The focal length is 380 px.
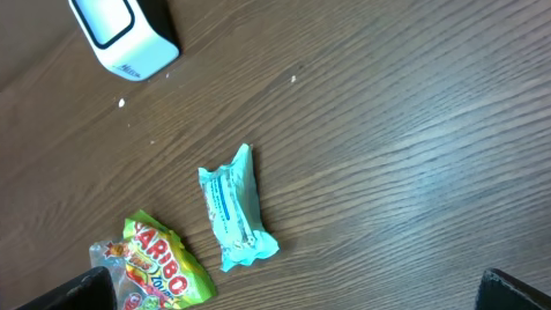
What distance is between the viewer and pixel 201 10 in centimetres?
48.1

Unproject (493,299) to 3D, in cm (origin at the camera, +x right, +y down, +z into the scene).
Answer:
(5.1, 3.3, 8.4)

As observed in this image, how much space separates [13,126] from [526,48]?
76.7 centimetres

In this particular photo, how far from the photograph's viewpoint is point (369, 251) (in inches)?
13.96

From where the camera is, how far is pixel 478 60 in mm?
319

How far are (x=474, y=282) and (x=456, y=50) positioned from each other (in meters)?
0.204

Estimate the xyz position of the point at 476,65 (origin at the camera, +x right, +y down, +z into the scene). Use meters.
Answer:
(0.177, -0.079, 0.320)

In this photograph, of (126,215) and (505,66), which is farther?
(126,215)

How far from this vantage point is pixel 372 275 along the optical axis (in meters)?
0.351

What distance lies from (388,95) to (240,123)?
0.171 meters

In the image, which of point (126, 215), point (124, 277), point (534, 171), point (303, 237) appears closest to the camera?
point (534, 171)

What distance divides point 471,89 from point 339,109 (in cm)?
12.4

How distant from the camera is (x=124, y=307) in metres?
0.441

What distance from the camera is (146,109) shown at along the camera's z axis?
1.694 ft

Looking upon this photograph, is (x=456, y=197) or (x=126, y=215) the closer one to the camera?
(x=456, y=197)

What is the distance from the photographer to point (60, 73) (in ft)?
2.025

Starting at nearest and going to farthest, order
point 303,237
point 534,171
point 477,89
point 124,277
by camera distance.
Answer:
point 534,171 → point 477,89 → point 303,237 → point 124,277

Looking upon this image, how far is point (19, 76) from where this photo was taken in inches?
26.68

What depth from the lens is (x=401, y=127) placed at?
1.142 feet

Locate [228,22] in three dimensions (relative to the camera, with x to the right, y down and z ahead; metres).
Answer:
(-0.057, -0.162, 0.458)

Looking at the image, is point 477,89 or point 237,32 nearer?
point 477,89

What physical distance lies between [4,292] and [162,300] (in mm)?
390

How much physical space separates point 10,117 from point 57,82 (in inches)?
5.42
